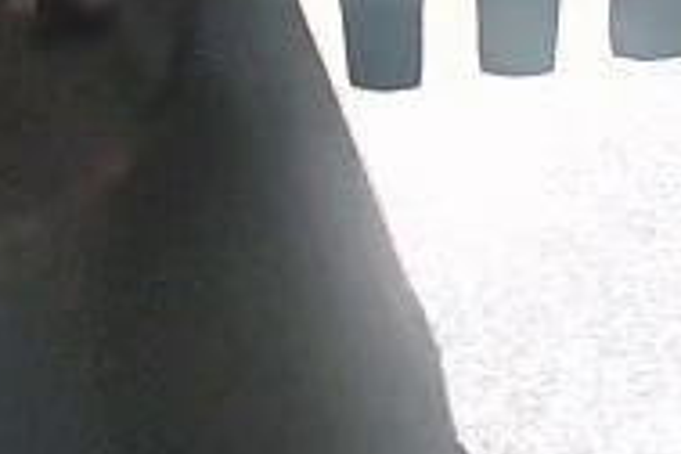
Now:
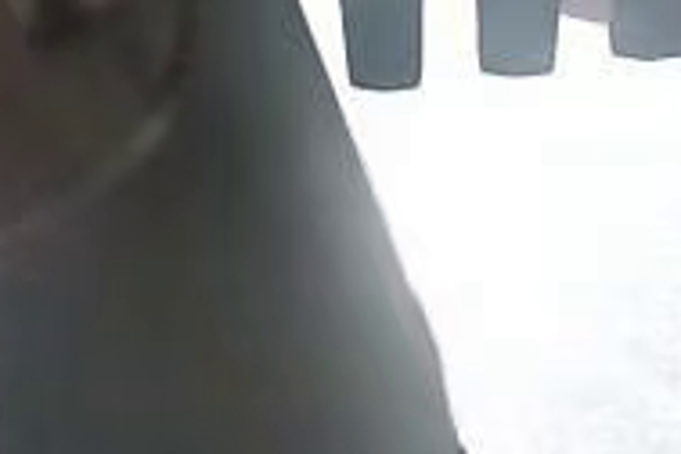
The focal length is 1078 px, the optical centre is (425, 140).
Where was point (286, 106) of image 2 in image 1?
on the gripper
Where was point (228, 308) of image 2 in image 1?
on the gripper
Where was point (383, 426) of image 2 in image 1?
on the gripper
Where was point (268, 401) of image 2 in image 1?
on the gripper
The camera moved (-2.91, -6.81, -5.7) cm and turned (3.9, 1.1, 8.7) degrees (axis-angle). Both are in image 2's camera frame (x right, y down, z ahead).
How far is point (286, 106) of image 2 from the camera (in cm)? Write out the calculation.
Match in image 1: it moves with the camera, so can't triangulate
Depth: about 6.0 cm
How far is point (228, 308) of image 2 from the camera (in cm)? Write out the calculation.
Match in image 1: it moves with the camera, so can't triangulate
Depth: about 5.9 cm
